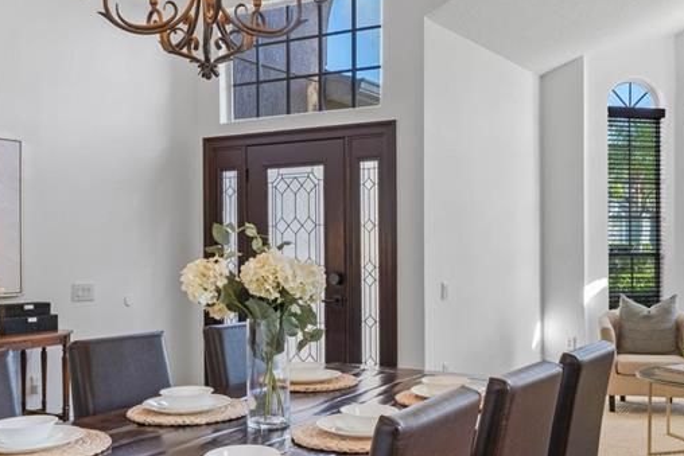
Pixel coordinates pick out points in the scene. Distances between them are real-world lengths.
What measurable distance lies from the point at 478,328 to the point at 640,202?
2.57 meters

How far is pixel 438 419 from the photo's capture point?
58.5 inches

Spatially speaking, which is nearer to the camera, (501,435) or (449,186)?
(501,435)

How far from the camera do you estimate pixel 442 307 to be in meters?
5.22

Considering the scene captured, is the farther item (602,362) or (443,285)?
(443,285)

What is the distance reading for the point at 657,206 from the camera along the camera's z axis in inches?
286

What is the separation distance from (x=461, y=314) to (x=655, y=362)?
1.56 m

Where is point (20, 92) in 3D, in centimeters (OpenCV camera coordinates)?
(-199, -84, 514)

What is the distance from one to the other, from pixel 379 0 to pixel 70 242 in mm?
2615

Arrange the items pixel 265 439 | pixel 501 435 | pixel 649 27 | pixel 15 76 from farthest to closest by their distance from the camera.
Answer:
pixel 649 27 > pixel 15 76 > pixel 265 439 > pixel 501 435

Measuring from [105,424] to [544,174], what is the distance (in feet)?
17.9

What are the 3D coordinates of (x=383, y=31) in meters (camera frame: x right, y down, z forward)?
(0.28, -1.30, 5.30)

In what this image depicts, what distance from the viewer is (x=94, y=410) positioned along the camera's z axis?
275 cm

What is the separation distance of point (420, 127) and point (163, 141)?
2.07 m

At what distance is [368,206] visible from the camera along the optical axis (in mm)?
5326

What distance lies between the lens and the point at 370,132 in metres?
5.26

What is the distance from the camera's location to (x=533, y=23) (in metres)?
5.68

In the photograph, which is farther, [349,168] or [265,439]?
[349,168]

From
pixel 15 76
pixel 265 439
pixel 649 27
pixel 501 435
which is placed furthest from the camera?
pixel 649 27

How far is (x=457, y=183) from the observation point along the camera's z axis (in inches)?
215

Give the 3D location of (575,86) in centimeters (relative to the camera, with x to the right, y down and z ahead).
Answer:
(207, -125, 696)

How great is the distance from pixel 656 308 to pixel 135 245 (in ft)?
13.1

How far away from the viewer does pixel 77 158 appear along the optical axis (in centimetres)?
547
